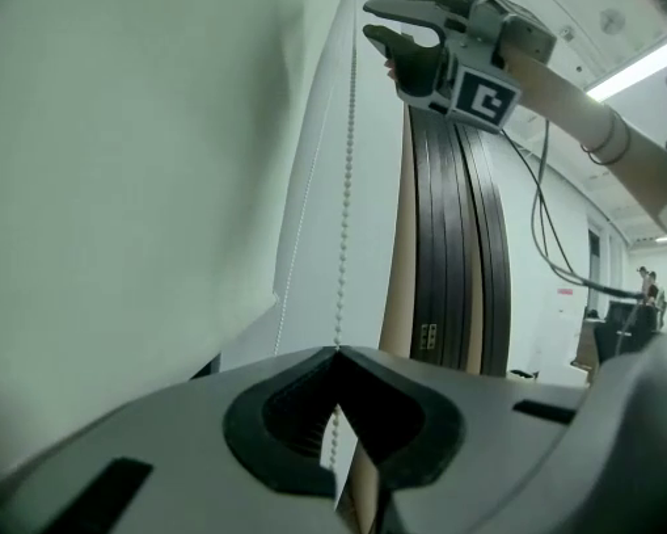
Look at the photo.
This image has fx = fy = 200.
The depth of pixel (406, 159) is 0.385m.
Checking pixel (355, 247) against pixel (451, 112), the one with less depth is pixel (451, 112).
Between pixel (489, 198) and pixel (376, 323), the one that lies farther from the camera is pixel (489, 198).
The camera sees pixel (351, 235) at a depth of 0.302m.
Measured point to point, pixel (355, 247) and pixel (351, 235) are 0.019m apart.
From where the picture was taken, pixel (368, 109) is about 0.305m away.
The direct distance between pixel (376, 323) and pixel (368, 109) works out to 0.388m.
